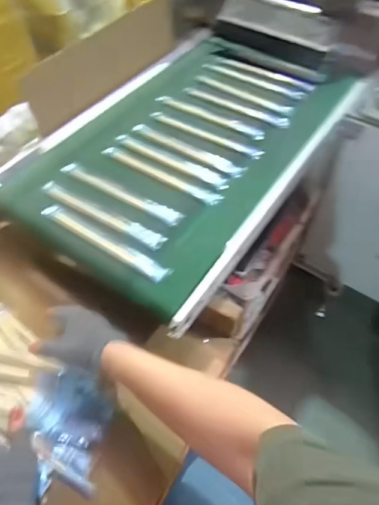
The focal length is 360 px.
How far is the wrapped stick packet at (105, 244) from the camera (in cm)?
53.0
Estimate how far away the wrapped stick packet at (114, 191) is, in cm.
58.4
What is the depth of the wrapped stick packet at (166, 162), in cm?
63.4
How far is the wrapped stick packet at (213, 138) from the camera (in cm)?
66.5
